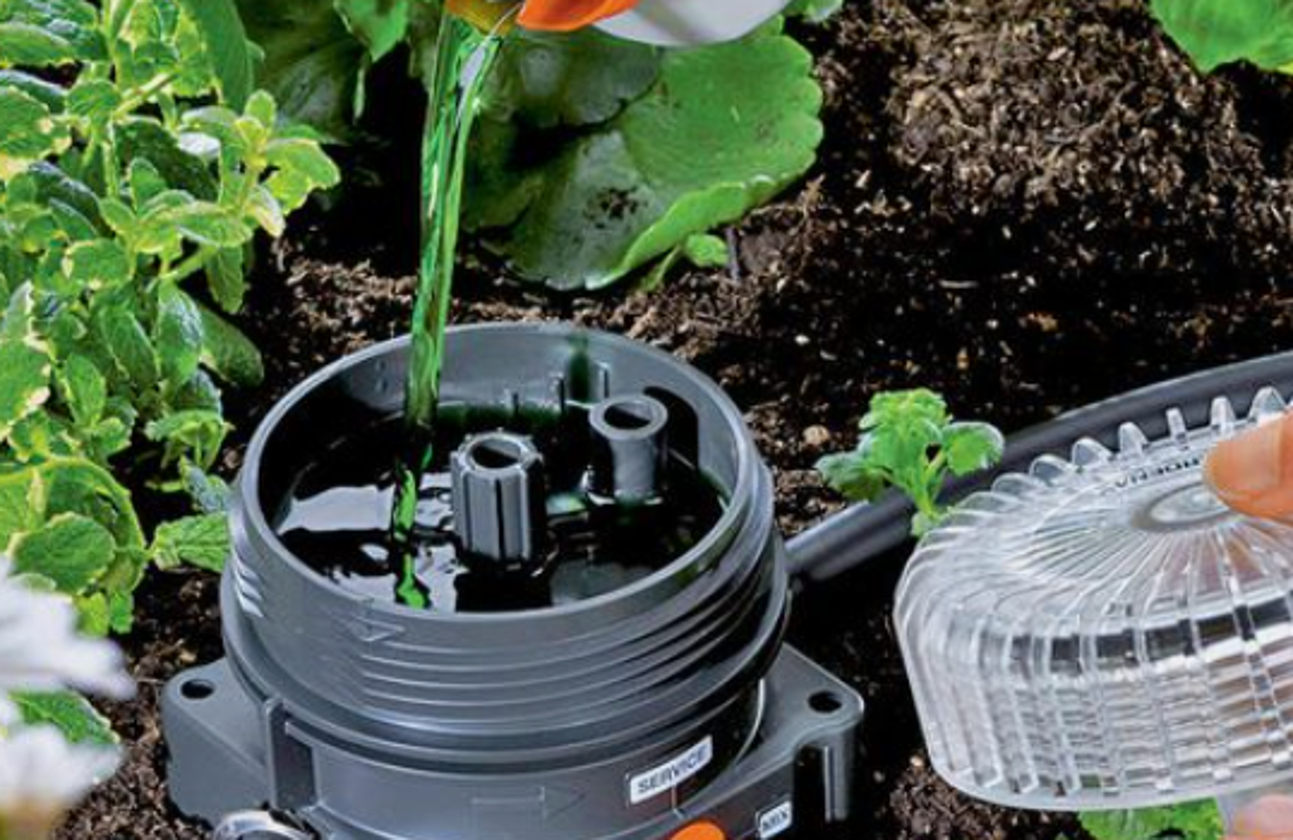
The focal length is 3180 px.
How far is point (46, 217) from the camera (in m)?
0.700
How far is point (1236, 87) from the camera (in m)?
0.901
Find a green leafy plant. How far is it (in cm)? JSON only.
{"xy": [912, 454], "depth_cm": 69.7}
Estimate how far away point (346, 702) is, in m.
0.600
